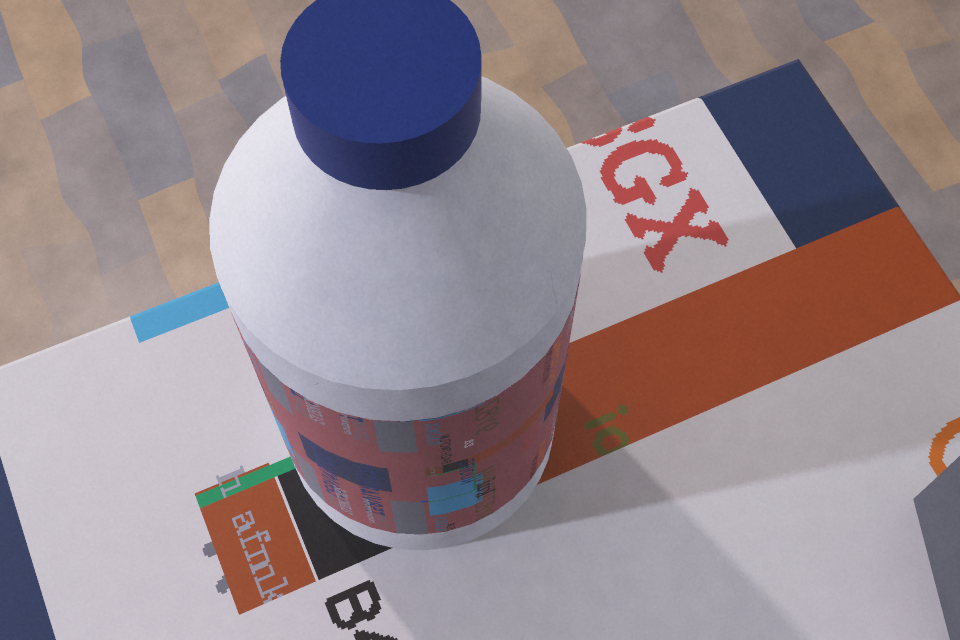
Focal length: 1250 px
| the bottle seen at (403, 271) distance from lens | 20.3 centimetres |
| the surface at (872, 138) camera distance | 118.4 centimetres |
| depth margin the surface at (60, 354) over the surface at (330, 444) | 8.4 centimetres |
| d(the bottle seen at (403, 271), the surface at (798, 100)) | 20.4 centimetres |
